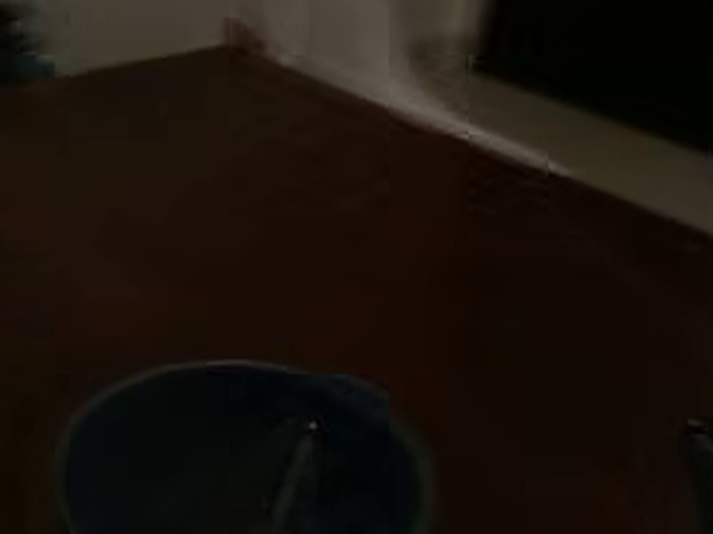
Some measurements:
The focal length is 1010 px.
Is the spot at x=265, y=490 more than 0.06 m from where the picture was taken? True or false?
True.
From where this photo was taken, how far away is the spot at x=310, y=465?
Approximately 0.100 m.
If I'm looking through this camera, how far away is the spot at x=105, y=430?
Approximately 0.270 m.
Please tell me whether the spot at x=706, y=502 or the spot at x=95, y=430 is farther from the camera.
The spot at x=95, y=430.
